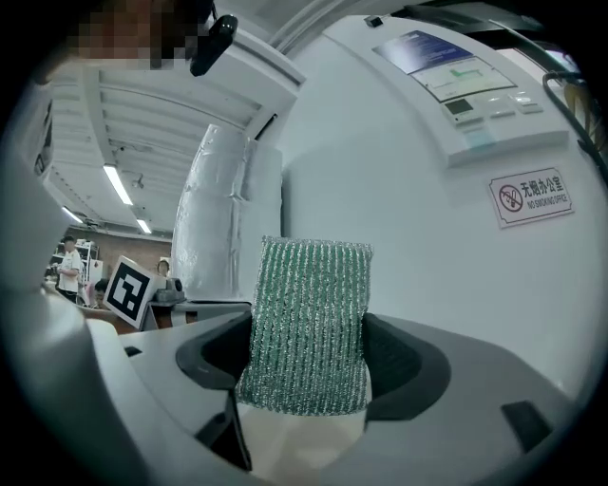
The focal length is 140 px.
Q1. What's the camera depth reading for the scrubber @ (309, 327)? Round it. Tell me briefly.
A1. It's 8 centimetres away.

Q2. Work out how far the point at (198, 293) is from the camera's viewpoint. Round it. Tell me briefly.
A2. Close to 34 centimetres.

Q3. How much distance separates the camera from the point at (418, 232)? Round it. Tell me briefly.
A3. Looks like 29 centimetres.

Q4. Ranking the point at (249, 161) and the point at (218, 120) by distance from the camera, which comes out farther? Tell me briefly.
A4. Looks like the point at (218, 120).

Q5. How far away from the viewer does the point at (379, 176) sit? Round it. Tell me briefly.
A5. That's 38 centimetres.

